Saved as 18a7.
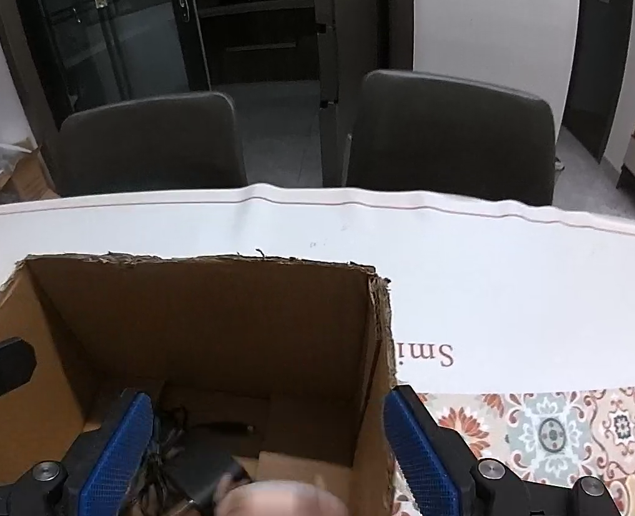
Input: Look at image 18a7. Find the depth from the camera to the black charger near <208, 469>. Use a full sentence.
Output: From where the picture was taken, the black charger near <208, 469> is about 8.9 in away.
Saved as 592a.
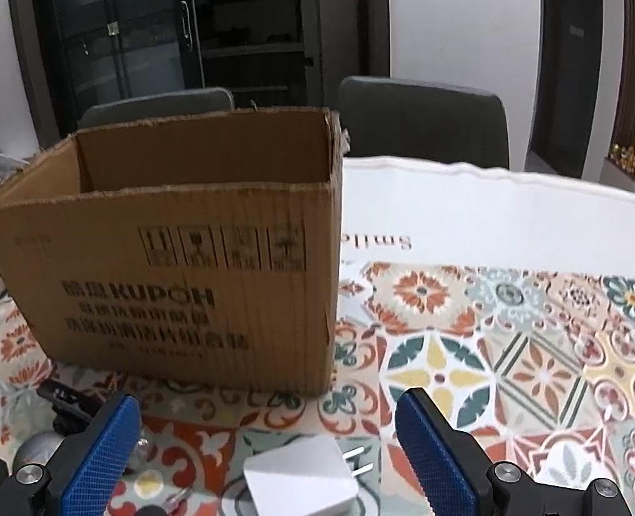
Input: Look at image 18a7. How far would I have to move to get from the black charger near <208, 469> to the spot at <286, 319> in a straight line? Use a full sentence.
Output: The straight-line distance between the black charger near <208, 469> and the spot at <286, 319> is 4.8 in.
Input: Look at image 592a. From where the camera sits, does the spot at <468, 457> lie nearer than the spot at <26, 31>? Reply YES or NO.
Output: YES
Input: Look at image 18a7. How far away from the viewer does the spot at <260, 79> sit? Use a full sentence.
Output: As far as I can tell, the spot at <260, 79> is 115.1 in from the camera.
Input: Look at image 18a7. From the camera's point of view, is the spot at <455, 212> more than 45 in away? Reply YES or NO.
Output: NO
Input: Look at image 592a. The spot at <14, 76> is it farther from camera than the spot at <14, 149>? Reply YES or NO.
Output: NO
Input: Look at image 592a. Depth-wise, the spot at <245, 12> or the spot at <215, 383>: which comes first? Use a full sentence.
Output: Comparing the spot at <245, 12> and the spot at <215, 383>, the smaller distance from the camera belongs to the spot at <215, 383>.
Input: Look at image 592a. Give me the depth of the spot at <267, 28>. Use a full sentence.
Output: Relative to the camera, the spot at <267, 28> sits at a depth of 112.7 in.
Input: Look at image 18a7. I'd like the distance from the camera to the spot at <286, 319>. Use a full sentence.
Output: The image puts the spot at <286, 319> at a depth of 8.5 in.
